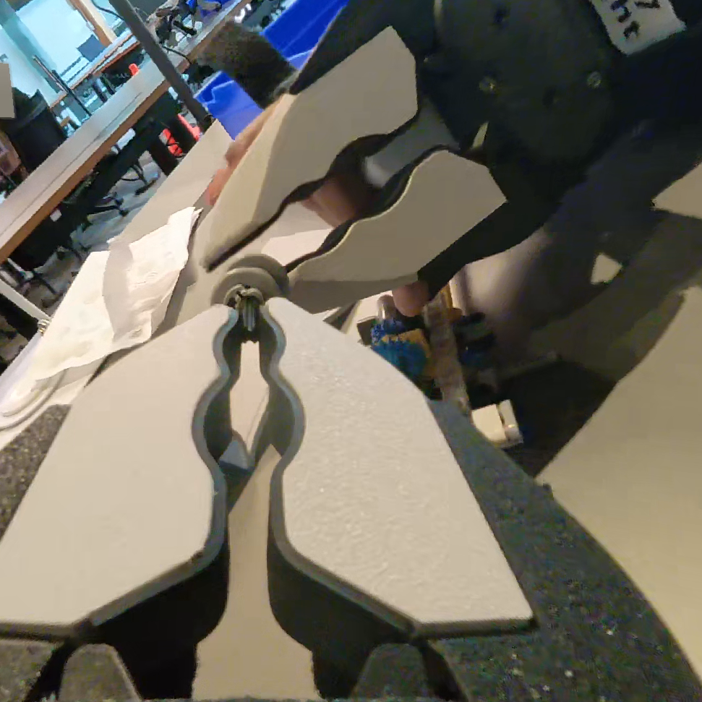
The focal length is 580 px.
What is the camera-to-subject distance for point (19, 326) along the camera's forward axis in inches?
77.13

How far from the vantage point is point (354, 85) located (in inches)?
6.96

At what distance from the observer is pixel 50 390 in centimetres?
46.3

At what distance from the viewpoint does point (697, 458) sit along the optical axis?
204 mm

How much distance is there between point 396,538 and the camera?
7.5cm

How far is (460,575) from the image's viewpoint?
0.072m

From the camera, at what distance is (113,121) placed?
2.087 metres
